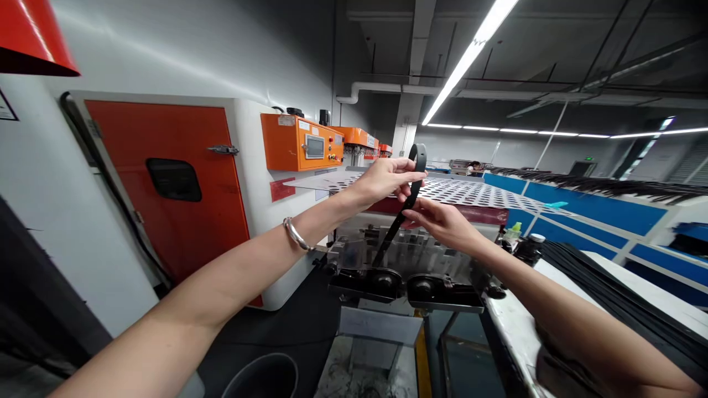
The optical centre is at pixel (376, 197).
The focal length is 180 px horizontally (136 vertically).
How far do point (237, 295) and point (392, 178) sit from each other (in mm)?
227

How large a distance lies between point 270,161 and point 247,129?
18.3 centimetres

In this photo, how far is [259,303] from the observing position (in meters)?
1.210

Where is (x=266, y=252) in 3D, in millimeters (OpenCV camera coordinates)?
(-112, 74, 181)

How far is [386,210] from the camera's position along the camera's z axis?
0.377 metres

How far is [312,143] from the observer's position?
87.6 cm

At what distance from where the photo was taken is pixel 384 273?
1.223ft

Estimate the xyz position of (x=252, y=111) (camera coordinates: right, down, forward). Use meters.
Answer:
(-0.512, -0.475, 0.732)

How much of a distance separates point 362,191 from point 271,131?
0.806 metres

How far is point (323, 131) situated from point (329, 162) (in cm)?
24.2

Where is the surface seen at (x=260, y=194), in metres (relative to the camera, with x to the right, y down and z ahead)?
(-0.576, -0.025, 0.877)

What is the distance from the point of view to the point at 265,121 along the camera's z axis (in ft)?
2.476

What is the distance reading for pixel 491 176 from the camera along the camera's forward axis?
3773 mm

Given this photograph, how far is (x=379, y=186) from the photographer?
210 millimetres

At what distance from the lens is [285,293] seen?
1189mm

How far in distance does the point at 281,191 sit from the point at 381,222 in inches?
32.54

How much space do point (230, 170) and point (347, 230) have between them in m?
0.779

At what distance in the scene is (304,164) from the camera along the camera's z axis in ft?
2.794
